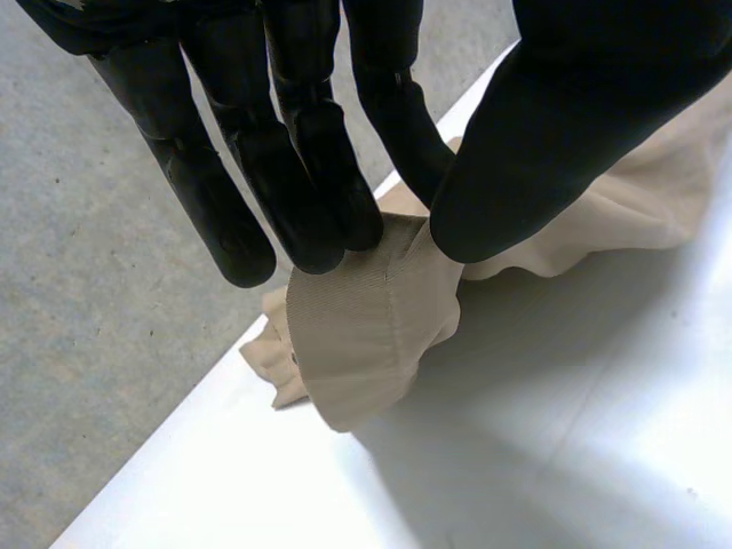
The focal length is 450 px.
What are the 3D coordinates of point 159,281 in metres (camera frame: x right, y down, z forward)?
(-0.294, 0.005, 0.634)

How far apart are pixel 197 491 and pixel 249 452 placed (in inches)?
2.89

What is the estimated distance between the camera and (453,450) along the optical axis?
0.959 feet

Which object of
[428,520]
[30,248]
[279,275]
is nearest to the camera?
[428,520]

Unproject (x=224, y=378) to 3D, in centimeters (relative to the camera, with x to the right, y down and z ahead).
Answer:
(-19.6, 13.8, 61.9)

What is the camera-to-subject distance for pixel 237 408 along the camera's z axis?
0.530 metres

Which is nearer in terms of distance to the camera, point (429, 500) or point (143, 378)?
point (429, 500)

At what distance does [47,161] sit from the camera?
1.838ft

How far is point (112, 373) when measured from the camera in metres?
0.613

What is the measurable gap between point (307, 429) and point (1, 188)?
0.478 metres

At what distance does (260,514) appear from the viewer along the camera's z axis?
373 millimetres

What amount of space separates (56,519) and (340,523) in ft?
1.671

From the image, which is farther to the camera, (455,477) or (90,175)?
(90,175)

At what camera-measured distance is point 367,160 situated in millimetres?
779

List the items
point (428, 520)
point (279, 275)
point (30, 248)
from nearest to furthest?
1. point (428, 520)
2. point (30, 248)
3. point (279, 275)

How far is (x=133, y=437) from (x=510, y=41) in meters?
0.996

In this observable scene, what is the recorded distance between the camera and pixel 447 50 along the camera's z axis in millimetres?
844

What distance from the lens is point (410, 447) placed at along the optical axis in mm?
317

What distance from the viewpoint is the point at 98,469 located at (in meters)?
0.613

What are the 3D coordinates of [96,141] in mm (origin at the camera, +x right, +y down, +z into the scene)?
(-355, -180, 584)

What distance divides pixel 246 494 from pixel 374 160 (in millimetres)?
567

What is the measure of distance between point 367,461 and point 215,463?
22.3 cm

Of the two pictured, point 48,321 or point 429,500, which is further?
point 48,321
